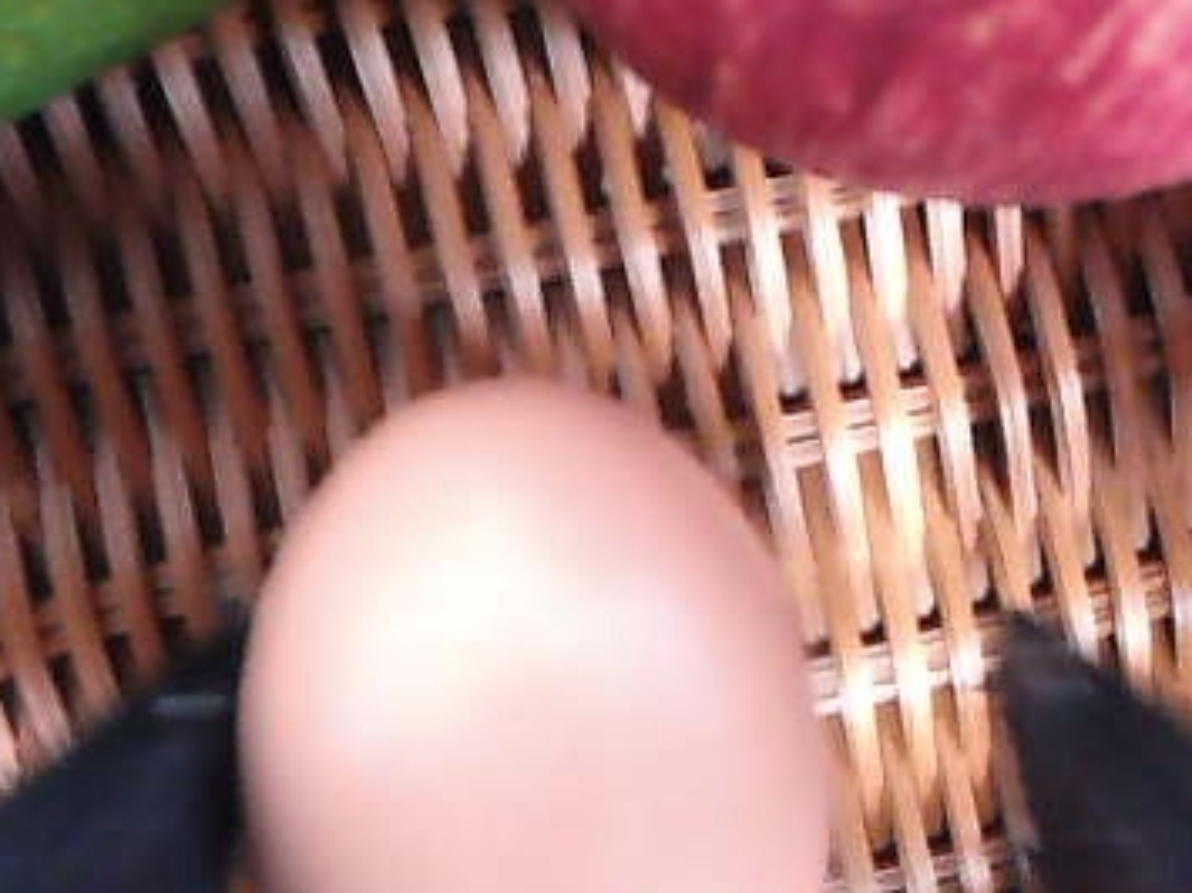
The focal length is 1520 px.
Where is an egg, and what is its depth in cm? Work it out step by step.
Position in the image: (532, 753)
Edge pixels: (243, 738), (817, 738)
Apparent size = 817 - 243 = 574 px
Real size ≈ 3.9 cm
Distance from the camera = focal length · real size / apparent size = 1520 · 3.9 / 574 = 10.3 cm
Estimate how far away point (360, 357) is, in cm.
13.1
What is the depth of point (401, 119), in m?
0.129
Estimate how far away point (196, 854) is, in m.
0.100
